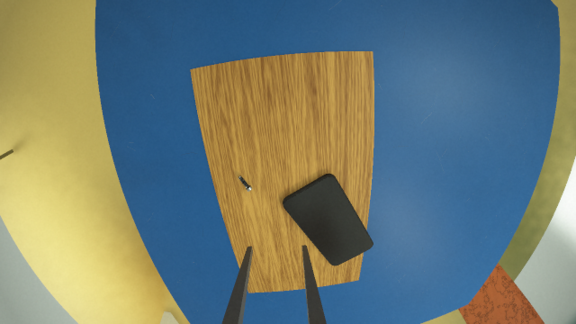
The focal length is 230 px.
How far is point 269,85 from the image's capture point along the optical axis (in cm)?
24.1

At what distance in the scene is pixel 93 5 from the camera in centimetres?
80.8

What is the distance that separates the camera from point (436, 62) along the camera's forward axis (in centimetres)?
23.5

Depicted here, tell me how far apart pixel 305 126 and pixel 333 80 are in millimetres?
62

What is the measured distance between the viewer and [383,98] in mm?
253

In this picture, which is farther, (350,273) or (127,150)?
(350,273)

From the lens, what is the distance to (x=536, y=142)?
29.1 centimetres

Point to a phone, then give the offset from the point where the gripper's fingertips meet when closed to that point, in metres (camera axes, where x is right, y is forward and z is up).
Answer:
[328, 220], offset (0.064, 0.159, -0.022)

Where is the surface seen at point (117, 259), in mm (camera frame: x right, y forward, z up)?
(-1576, 1577, -902)

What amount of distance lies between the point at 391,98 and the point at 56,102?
197.9cm

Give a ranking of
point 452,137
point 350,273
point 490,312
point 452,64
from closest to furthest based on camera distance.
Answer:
point 452,64, point 452,137, point 350,273, point 490,312

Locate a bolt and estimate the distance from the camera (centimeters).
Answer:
(245, 184), 28.0 centimeters

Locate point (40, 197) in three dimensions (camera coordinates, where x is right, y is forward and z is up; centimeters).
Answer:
(-244.1, 129.7, -35.1)

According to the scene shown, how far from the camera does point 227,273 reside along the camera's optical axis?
0.354m

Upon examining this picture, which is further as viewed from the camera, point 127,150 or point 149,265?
point 149,265

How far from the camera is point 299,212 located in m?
0.298

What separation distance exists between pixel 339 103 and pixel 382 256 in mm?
278

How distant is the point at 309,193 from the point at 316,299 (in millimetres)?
188

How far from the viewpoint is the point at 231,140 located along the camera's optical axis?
26.3 cm
